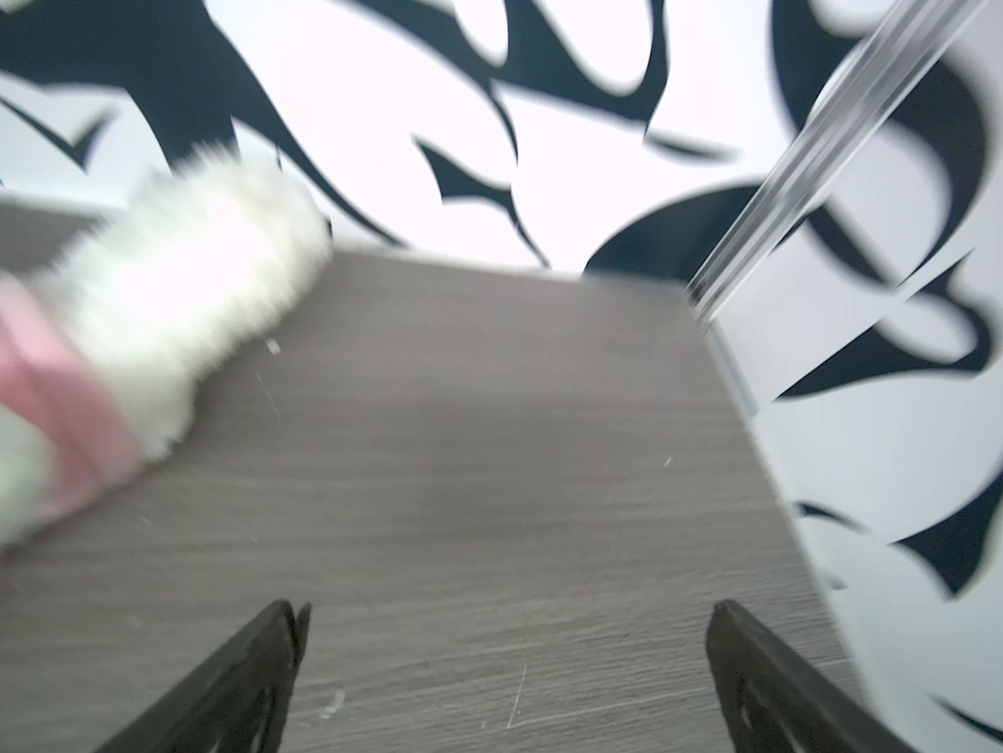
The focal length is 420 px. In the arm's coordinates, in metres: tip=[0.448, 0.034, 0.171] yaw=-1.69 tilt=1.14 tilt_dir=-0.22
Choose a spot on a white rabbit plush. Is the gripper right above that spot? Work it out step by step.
White rabbit plush: pixel (78, 351)
Going straight down, the gripper lands at: (448, 684)
Gap right in the picture ≈ -0.168 m
Gap up in the picture ≈ 0.094 m
Picture right, in the arm's axes = (cos(yaw), sin(yaw)) = (cos(-1.69), sin(-1.69)) = (-0.119, -0.993)
Picture up, in the arm's axes = (-sin(yaw), cos(yaw)) = (0.993, -0.119)
Move = gap right * picture right + gap up * picture up = -0.168 * (-0.119, -0.993) + 0.094 * (0.993, -0.119) = (0.113, 0.156) m
Goal = tip + move = (0.448, 0.034) + (0.113, 0.156) = (0.561, 0.190) m
Distance to move = sqrt(0.113^2 + 0.156^2) = 0.193 m
Lined up (within 0.02 m)? 0.193 >= 0.02, so no
